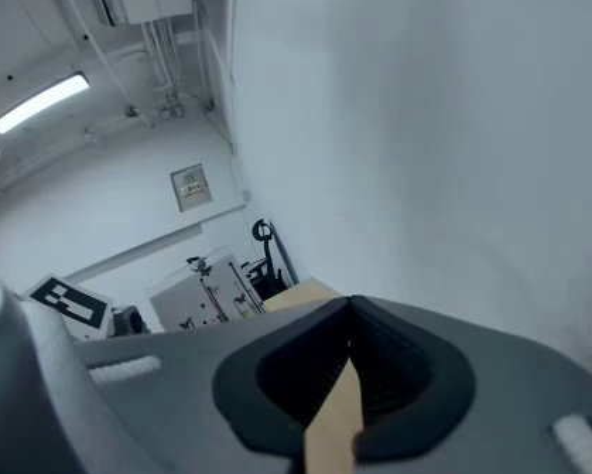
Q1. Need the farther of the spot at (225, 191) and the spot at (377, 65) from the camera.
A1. spot at (225, 191)

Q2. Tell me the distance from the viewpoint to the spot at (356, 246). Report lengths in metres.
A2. 0.5

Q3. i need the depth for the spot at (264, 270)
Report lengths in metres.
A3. 2.3

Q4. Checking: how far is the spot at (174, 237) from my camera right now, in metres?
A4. 2.8

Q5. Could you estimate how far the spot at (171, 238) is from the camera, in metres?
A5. 2.8

